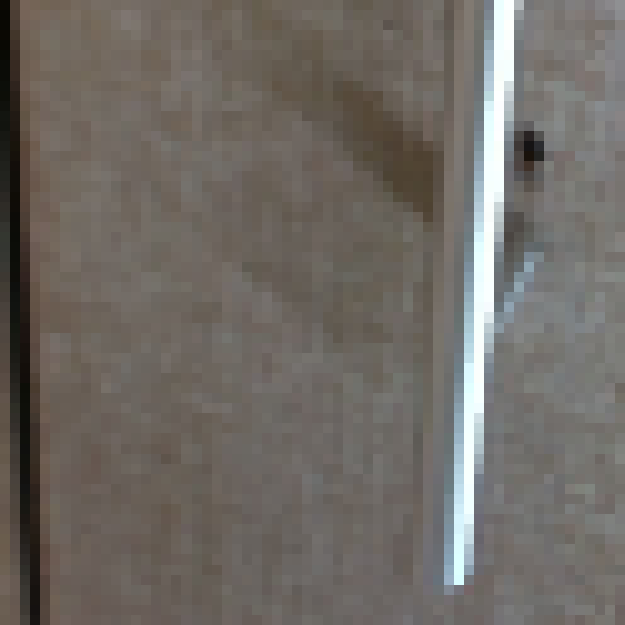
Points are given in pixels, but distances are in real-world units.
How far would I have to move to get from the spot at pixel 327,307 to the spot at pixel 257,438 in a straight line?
About 3.0 cm, straight-line.

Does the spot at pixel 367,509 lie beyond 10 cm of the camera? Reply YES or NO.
YES

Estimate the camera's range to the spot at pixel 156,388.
Maybe 26.6 cm.

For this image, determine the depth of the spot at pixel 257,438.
Approximately 26.1 cm.

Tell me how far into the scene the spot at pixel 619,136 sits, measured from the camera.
About 21.1 cm from the camera.

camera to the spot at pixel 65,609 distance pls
29.5 cm.

